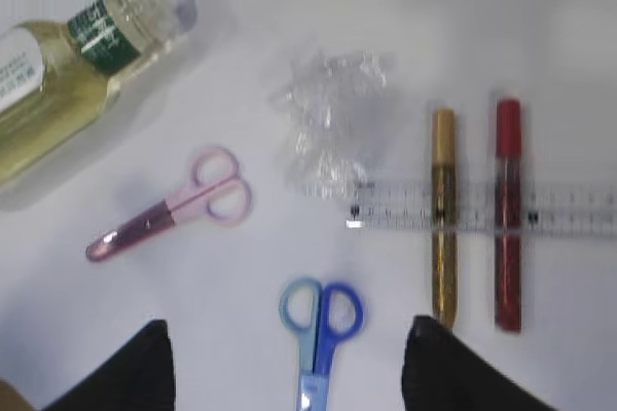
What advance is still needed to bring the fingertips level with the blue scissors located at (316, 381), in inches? 5.7 in in the pointing direction.
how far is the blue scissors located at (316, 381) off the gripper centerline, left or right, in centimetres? From here, 2.1 cm to the right.
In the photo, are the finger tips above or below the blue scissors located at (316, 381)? In the photo, the finger tips are above the blue scissors located at (316, 381).
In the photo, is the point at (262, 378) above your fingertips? No.
